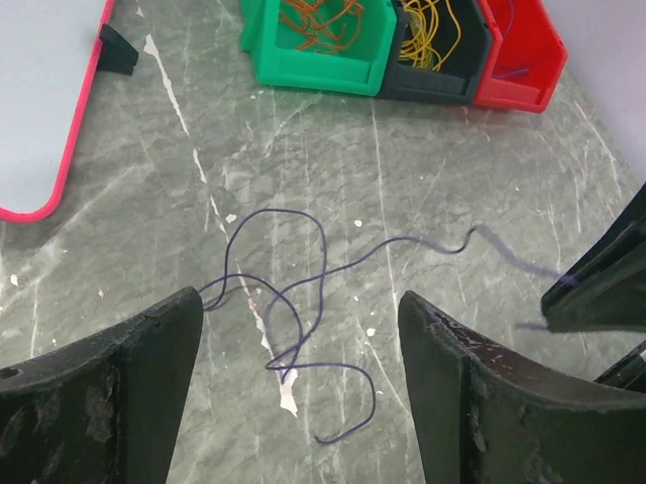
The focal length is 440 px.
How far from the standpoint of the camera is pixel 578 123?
0.605 metres

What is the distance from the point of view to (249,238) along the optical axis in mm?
334

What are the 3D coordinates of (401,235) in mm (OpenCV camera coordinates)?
(71, -6, 398)

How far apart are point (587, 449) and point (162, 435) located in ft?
0.319

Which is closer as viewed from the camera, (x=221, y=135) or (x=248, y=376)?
(x=248, y=376)

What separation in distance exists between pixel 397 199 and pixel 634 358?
1.057 ft

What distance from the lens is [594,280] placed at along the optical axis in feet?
0.581

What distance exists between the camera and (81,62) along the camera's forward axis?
0.298m

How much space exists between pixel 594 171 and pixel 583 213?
0.083m

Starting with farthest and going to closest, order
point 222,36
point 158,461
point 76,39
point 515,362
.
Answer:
point 222,36, point 76,39, point 158,461, point 515,362

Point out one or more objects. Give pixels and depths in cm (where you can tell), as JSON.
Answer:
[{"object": "green bin", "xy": [319, 71], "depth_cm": 37.6}, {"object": "dark cable", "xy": [322, 264]}, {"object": "red bin", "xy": [526, 71], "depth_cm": 51.7}, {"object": "black bin", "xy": [440, 81], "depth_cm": 44.0}]

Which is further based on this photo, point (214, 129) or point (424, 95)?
point (424, 95)

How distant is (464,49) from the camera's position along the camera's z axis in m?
0.457

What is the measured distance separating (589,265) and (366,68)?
279 millimetres

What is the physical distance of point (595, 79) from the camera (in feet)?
2.249

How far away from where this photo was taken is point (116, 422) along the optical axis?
0.279ft

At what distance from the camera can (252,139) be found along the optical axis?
36.8cm

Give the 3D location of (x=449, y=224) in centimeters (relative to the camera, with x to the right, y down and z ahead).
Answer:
(12.4, -1.7, 42.9)
